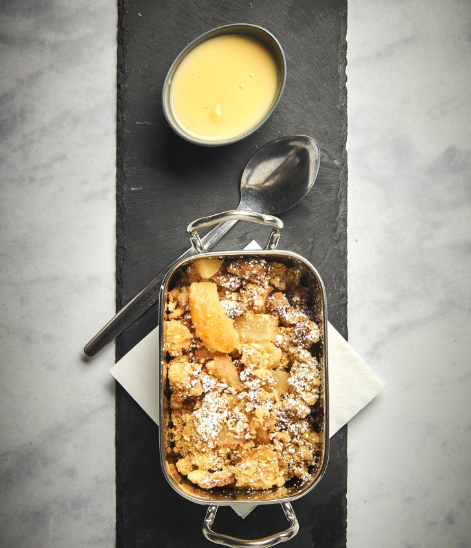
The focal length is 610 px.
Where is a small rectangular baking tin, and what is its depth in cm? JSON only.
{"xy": [322, 405], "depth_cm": 33.7}
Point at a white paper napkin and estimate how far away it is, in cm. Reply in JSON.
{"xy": [340, 380], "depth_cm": 38.2}
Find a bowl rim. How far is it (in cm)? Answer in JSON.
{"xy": [207, 37], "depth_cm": 36.1}
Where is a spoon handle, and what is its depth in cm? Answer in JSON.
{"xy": [148, 295], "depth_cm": 38.5}
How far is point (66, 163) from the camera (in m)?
0.403
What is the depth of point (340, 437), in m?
0.393
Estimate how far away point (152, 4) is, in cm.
39.6
